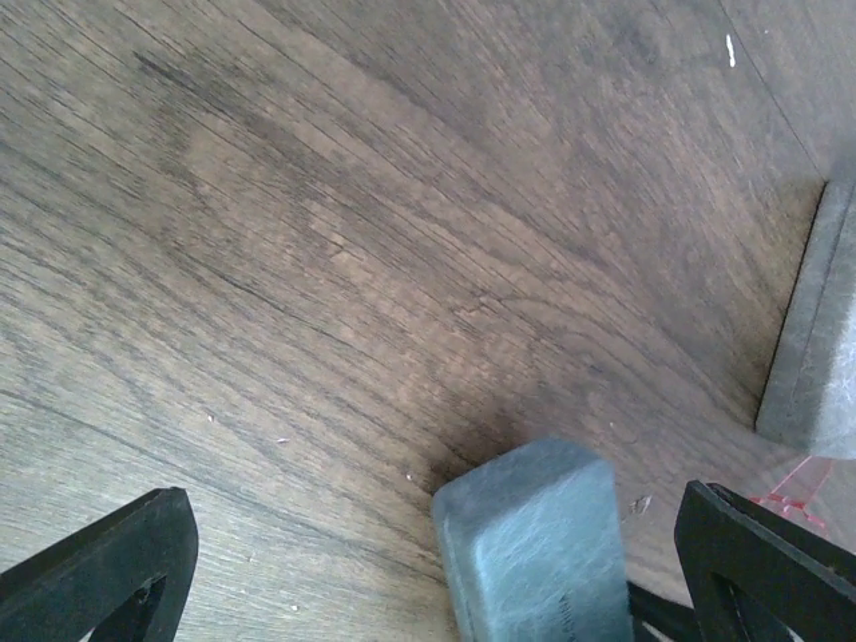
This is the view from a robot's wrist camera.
1. Calculate the tool-frame translation, excluding approach, that aligns the gripper with the blue case located at (x=535, y=535).
1.4 inches right, 2.9 inches down.
2. how much further forward from the jaw tips to the blue case located at (x=535, y=535)
About 2.6 inches.
3. Tell me the along-axis distance from the gripper's tips to the sunglasses located at (x=803, y=479).
About 8.3 inches.
4. Which way is the sunglasses located at (x=803, y=479) from the fingertips, left or right, and how far?
10.1 inches right.
